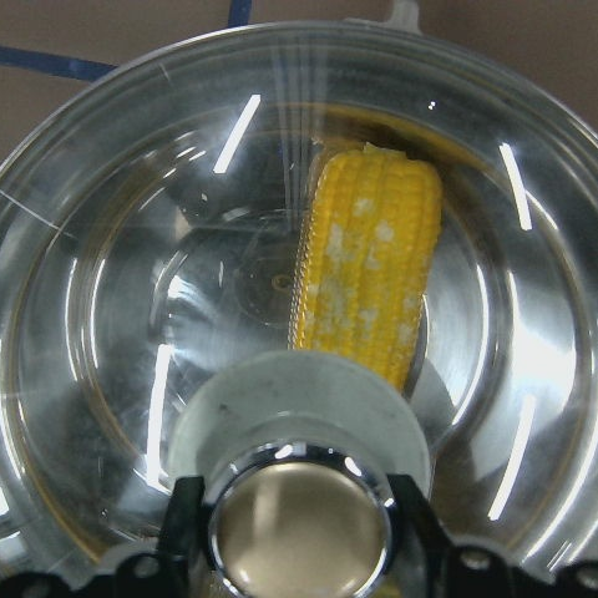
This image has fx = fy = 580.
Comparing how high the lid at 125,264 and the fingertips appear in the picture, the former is higher.
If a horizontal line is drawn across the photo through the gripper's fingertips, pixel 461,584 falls below it.
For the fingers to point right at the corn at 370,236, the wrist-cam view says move up.
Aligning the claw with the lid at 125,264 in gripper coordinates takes 7.1 centimeters to the left and 6.4 centimeters up.
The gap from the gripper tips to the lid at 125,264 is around 15.0 centimeters.
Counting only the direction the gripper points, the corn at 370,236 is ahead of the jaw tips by 6.2 centimeters.
